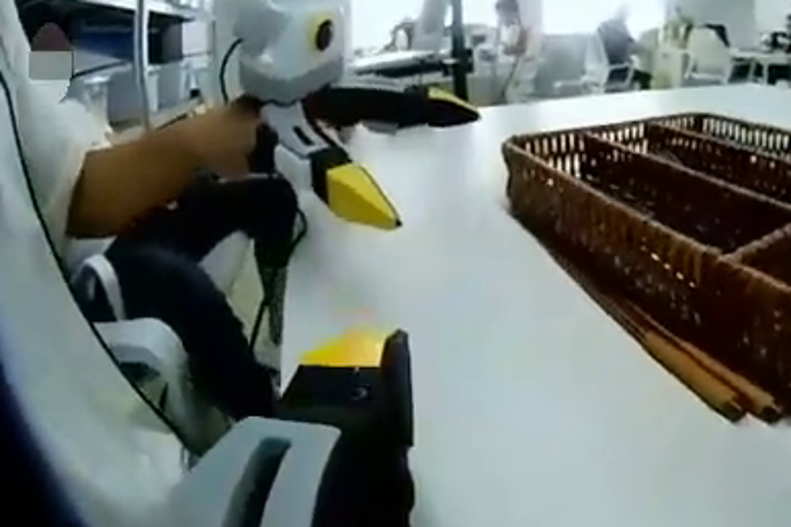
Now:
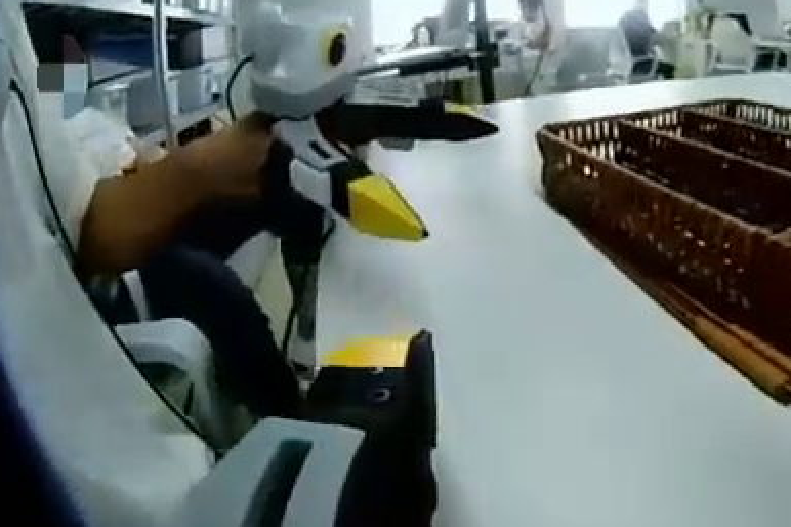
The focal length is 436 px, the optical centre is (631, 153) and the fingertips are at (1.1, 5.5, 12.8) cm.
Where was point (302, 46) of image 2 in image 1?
[289, 32]
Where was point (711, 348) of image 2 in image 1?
[662, 364]
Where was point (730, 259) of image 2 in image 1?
[683, 275]
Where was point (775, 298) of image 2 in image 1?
[725, 316]
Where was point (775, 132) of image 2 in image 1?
[740, 148]
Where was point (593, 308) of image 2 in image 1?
[549, 321]
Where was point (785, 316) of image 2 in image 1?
[737, 334]
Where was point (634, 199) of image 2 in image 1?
[593, 215]
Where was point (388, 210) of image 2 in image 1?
[364, 199]
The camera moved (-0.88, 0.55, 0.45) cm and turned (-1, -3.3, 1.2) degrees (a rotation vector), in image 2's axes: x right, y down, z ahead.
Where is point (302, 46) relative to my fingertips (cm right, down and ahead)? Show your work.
Match in image 1: (289, 32)
Lens distortion: too large to triangulate
Depth ~ 21.0 cm
Right of the camera ~ -20.7 cm
Down from the camera ~ -6.7 cm
From the fingertips = (right, down, depth) - fingertips = (-20.7, -6.7, 21.0) - (1.1, 5.5, 12.8) = (-21.8, -12.2, 8.2) cm
Between the fingers? no
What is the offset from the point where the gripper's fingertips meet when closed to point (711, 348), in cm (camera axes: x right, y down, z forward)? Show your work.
Match in image 1: (662, 364)
Lens distortion: too large to triangulate
Depth ~ 17.9 cm
Right of the camera ~ 3.6 cm
Down from the camera ~ 8.8 cm
From the fingertips = (right, down, depth) - fingertips = (3.6, 8.8, 17.9) - (1.1, 5.5, 12.8) = (2.5, 3.3, 5.1) cm
Between the fingers? no
